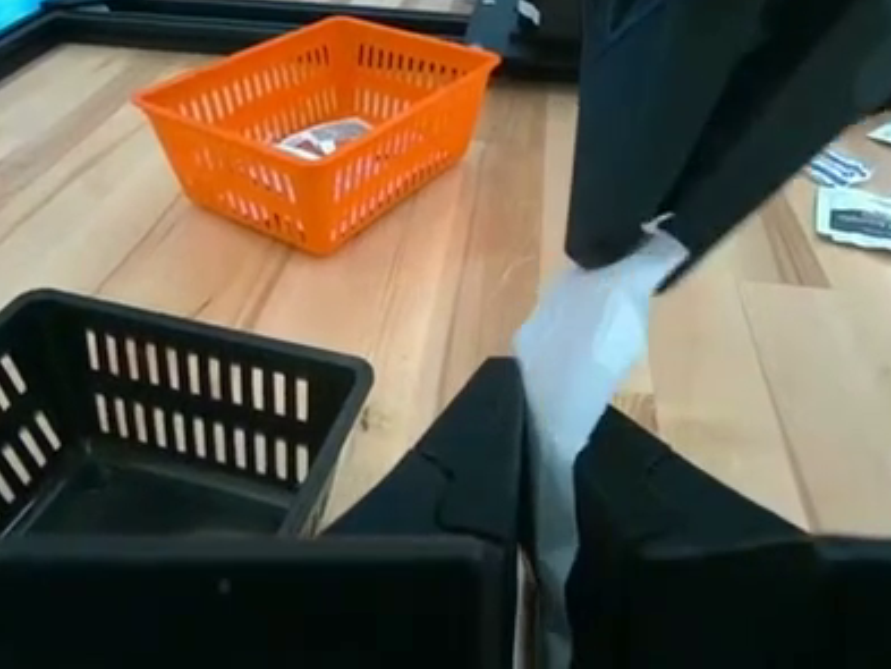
> Is the orange basket near (361, 69) more than 9 centimeters in width? Format: JSON
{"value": true}
> Which has the larger depth value, the orange basket near (361, 69) or the white strip packet near (873, 223)? Format: JSON
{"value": "orange basket"}
> How far does the white strip packet near (873, 223) sit from the orange basket near (361, 69)? Use cm. Format: JSON
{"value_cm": 29.9}
